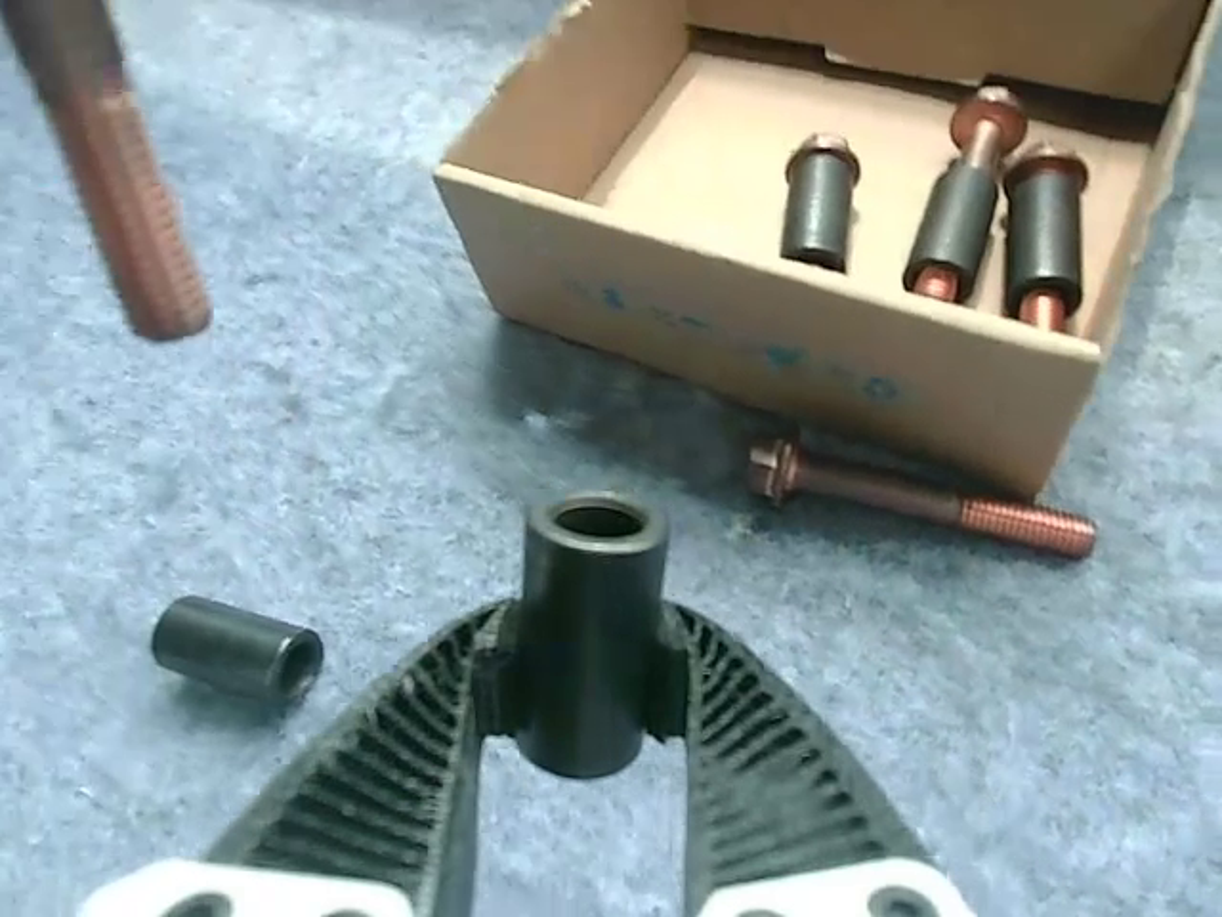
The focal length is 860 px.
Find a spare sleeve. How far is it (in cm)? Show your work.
Position in the image: (239, 648)
Edges: (157, 625), (316, 678)
Apparent size = √((316 - 157)² + (678 - 625)²) = 168 px
Actual size ≈ 3.8 cm
Distance from the camera = focal length · actual size / apparent size = 860 · 3.8 / 168 = 19.5 cm
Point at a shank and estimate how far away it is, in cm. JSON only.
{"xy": [125, 191], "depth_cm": 9.1}
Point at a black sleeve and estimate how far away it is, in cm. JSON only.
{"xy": [596, 575], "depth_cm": 10.3}
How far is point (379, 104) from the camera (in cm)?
31.5
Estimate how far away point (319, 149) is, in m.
0.306
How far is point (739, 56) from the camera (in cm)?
29.1
